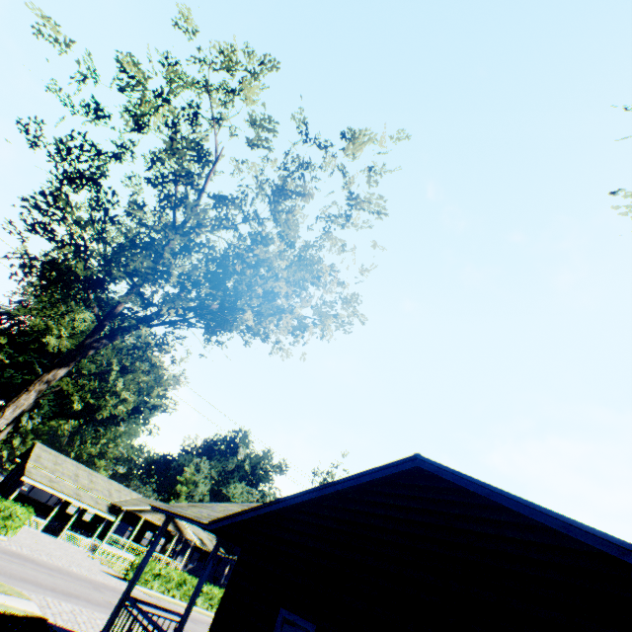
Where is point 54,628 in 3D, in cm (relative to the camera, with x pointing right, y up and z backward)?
(-992, -1187, -1200)

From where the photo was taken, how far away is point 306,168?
11773 millimetres

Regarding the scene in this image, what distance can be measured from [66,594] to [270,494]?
204ft

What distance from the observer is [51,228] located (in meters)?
9.79

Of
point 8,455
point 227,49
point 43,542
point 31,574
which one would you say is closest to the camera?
point 227,49

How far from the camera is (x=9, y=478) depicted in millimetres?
37688

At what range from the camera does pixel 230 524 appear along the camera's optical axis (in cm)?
879

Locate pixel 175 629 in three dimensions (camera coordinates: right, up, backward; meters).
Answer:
(-4.93, -10.98, -11.06)

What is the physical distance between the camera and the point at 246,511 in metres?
8.55

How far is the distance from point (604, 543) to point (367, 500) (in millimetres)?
4218

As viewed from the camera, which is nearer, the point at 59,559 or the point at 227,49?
the point at 227,49

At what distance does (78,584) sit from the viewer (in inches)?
762

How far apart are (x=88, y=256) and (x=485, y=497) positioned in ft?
43.0

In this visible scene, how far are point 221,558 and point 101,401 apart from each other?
35.4 m

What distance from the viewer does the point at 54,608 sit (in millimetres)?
13656

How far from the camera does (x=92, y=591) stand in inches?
759

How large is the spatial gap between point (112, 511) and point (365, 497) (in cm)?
4190

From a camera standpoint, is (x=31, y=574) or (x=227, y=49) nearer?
(x=227, y=49)

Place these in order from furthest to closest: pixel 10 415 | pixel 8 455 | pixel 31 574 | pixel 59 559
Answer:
1. pixel 8 455
2. pixel 59 559
3. pixel 31 574
4. pixel 10 415

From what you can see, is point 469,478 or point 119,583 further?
point 119,583

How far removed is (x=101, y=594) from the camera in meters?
19.3

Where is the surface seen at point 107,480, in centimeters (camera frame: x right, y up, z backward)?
(-2826, -2224, -4275)

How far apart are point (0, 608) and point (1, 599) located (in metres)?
0.70
